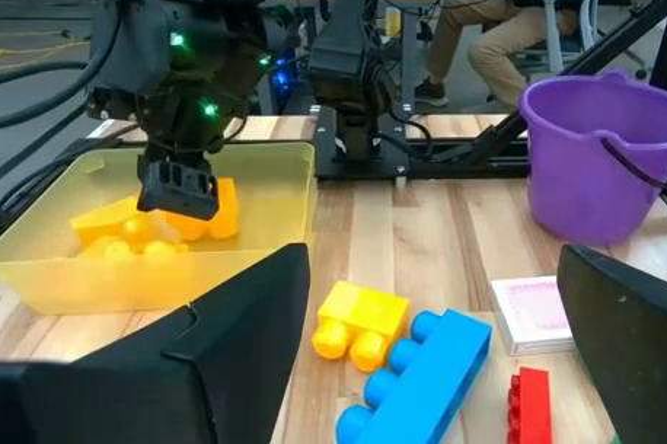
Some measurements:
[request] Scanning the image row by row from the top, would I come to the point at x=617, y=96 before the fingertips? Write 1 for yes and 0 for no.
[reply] 1
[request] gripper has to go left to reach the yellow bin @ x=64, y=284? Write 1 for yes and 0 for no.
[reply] 1
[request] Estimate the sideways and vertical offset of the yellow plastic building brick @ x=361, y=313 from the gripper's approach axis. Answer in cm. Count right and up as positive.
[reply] [-3.8, -16.3]
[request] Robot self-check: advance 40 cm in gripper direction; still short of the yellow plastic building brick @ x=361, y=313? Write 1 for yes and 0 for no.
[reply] 0
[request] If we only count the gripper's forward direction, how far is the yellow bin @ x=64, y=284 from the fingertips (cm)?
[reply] 23.1
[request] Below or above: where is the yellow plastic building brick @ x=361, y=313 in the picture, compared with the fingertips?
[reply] below
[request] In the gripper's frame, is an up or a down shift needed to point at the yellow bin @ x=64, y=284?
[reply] down
